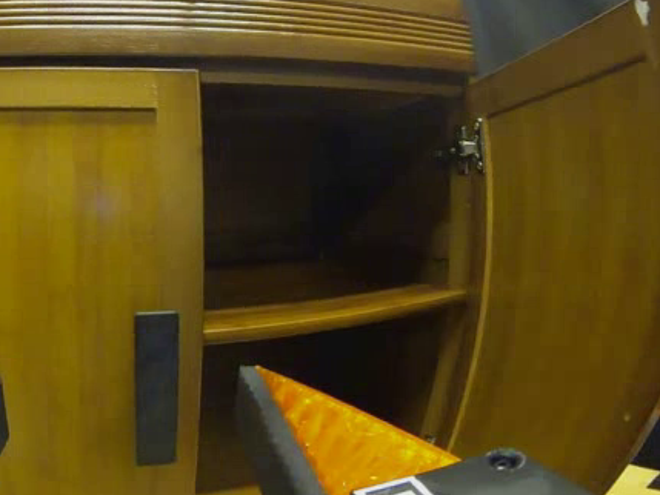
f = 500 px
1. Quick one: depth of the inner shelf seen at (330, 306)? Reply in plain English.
The depth is 44.8 cm.
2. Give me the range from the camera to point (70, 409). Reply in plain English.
32.9 cm.
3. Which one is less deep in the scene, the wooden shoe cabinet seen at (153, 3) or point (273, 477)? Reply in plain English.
I'd say point (273, 477).
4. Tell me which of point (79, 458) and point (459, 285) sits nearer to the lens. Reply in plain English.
Should be point (79, 458).
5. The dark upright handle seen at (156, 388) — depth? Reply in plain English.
34.0 cm.
